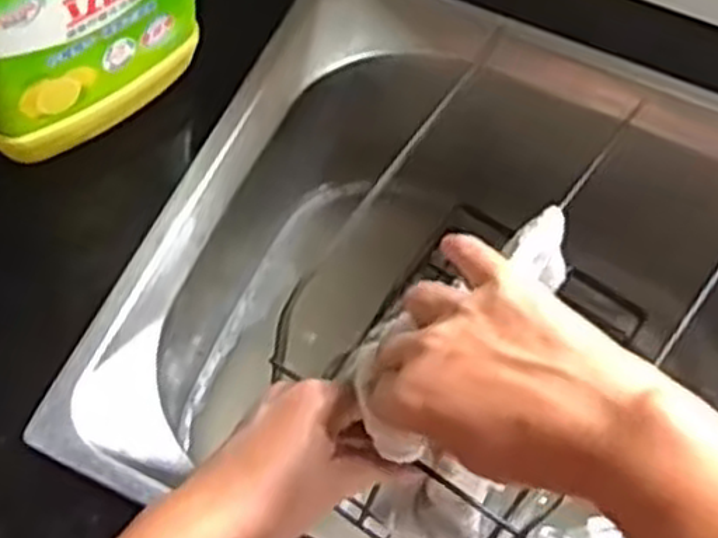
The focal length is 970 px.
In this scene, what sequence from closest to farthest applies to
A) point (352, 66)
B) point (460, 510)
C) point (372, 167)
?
point (460, 510) → point (352, 66) → point (372, 167)

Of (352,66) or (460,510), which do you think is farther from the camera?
(352,66)

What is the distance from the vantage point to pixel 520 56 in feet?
2.36

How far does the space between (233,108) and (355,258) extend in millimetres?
190

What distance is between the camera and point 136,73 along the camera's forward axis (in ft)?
1.85

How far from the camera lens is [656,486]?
34.9cm

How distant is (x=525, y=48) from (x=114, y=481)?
16.76 inches

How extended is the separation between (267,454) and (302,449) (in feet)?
0.06

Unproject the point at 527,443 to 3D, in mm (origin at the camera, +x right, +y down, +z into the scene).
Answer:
(62, 66, 381)

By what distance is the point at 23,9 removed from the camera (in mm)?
462

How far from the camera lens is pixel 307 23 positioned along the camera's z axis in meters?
0.65

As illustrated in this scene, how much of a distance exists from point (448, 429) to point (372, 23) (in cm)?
35.8

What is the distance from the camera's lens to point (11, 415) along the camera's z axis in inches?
19.32

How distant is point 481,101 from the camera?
73.7cm

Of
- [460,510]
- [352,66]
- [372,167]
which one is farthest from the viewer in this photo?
[372,167]

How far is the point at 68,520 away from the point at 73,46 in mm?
251

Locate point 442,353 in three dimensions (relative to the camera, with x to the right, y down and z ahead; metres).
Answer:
(0.032, 0.035, 0.407)

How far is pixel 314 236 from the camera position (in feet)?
2.51

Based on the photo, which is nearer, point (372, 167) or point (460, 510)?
point (460, 510)

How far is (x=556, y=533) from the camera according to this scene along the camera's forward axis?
2.214 ft

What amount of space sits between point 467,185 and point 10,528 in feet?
1.39

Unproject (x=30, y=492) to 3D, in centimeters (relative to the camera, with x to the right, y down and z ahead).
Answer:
(-17.1, 11.7, 48.3)
